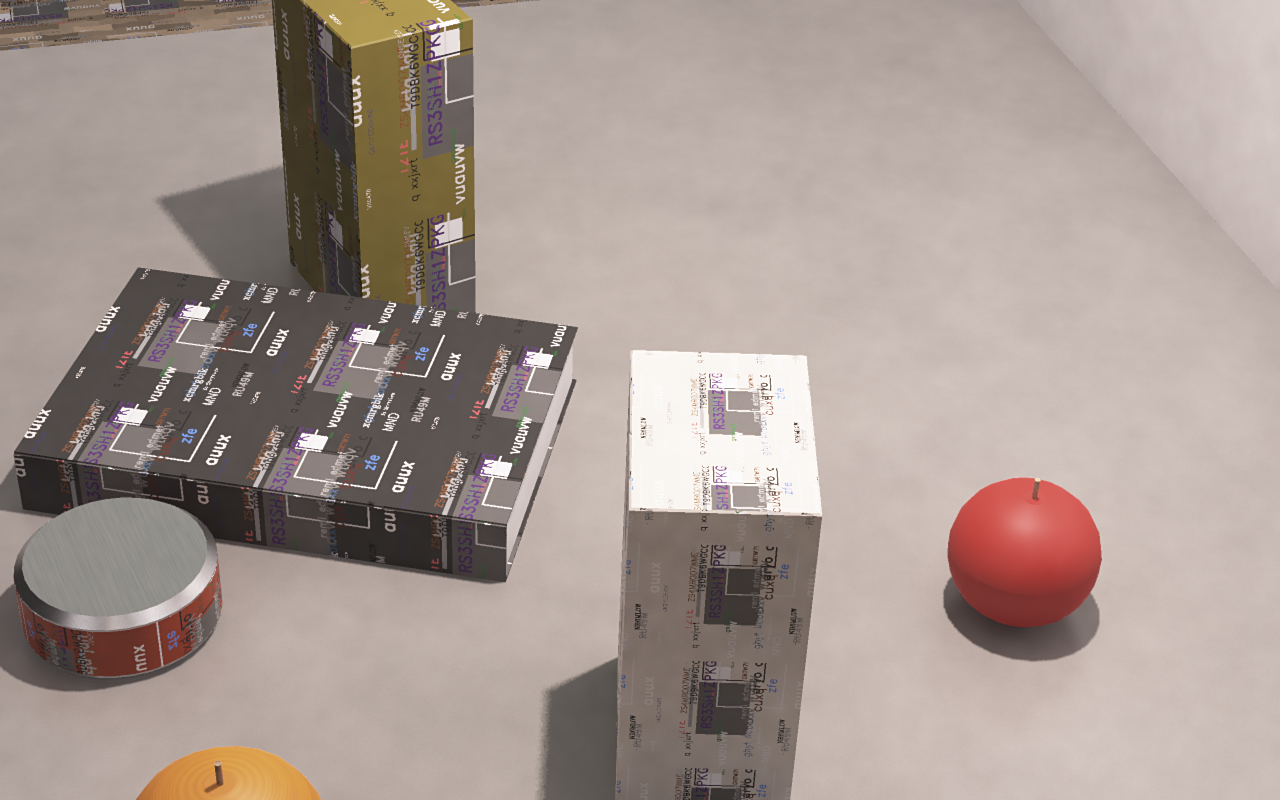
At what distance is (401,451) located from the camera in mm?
998

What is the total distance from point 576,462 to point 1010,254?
30.6cm

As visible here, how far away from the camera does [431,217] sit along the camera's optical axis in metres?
1.09

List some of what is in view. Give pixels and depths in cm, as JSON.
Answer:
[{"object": "book", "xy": [309, 421], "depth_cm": 101.4}]

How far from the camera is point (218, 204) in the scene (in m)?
1.22

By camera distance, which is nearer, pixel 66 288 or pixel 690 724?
pixel 690 724

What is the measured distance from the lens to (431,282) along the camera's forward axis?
1117mm

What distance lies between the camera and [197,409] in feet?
3.34

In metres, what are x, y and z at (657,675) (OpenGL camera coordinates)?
(0.007, -0.103, -0.817)

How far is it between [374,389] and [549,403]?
83mm

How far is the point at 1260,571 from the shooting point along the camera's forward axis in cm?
100.4

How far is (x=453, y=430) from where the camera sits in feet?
3.32

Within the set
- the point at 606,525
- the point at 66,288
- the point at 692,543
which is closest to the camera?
the point at 692,543

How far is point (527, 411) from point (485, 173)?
27.3 centimetres

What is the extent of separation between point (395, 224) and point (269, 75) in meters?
0.30

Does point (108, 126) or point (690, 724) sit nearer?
point (690, 724)

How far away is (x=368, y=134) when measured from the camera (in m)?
1.05

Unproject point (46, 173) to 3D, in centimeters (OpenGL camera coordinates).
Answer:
(-33.6, 12.8, -124.3)
